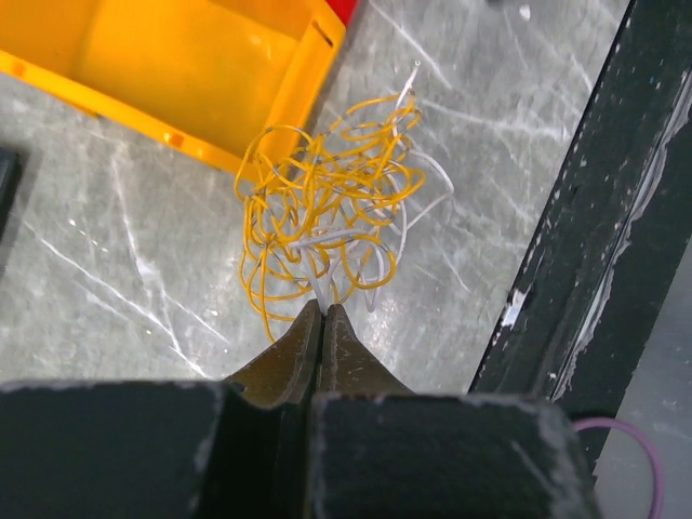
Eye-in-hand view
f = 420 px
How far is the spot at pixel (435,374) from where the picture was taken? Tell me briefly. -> The spot at pixel (435,374) is at a depth of 0.329 meters.
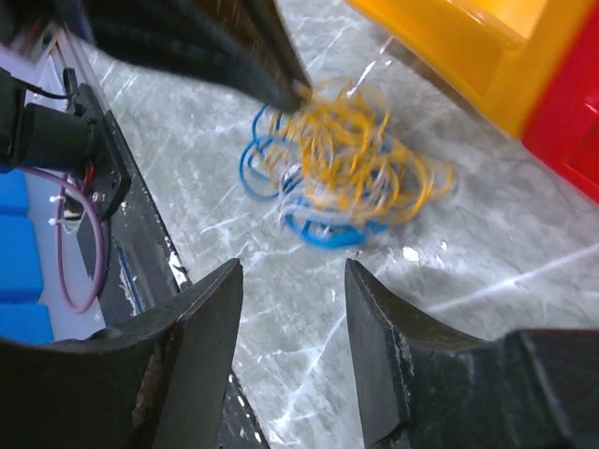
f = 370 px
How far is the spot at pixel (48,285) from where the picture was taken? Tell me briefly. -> The spot at pixel (48,285) is at a depth of 0.448 meters.
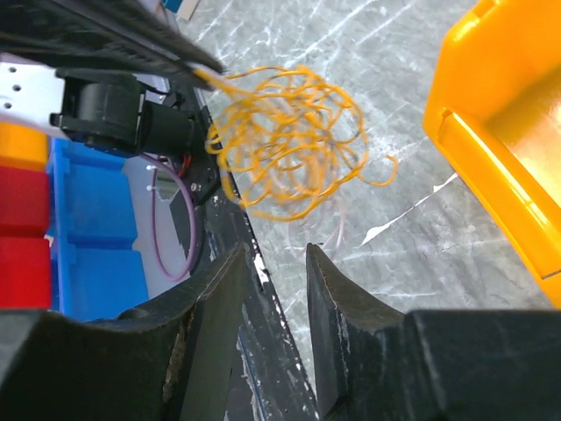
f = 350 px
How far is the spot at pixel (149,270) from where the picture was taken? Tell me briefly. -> The spot at pixel (149,270) is at a depth of 0.502 meters.
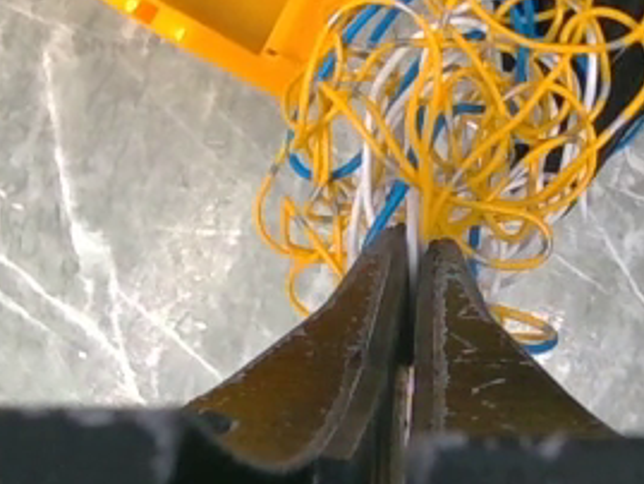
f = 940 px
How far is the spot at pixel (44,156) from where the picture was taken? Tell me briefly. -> The spot at pixel (44,156) is at a depth of 0.411 meters.
